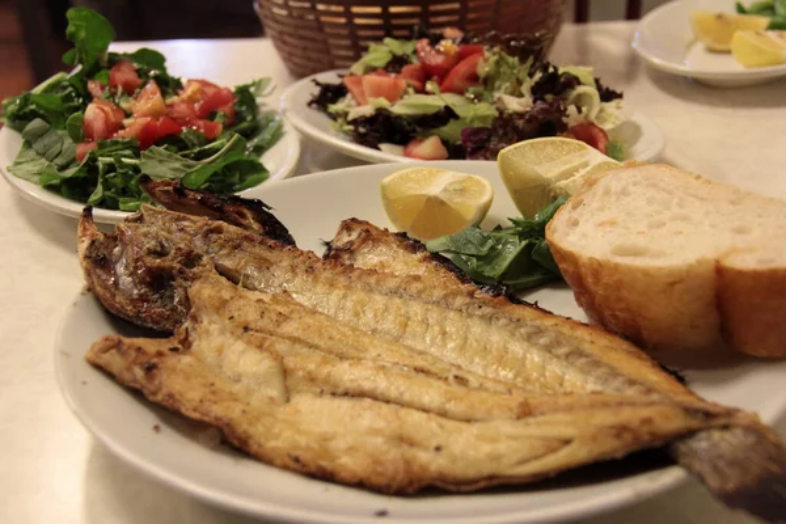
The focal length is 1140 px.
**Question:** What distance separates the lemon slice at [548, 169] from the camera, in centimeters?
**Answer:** Depth: 54.0 cm.

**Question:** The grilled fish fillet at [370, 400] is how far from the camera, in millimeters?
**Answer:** Approximately 398 mm.

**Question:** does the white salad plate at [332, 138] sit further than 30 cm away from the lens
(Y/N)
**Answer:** Y

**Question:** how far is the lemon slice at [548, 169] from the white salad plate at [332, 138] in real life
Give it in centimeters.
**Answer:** approx 16.1 cm

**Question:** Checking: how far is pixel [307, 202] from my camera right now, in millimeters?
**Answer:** Estimated at 554 mm.

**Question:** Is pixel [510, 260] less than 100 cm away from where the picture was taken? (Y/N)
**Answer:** Y

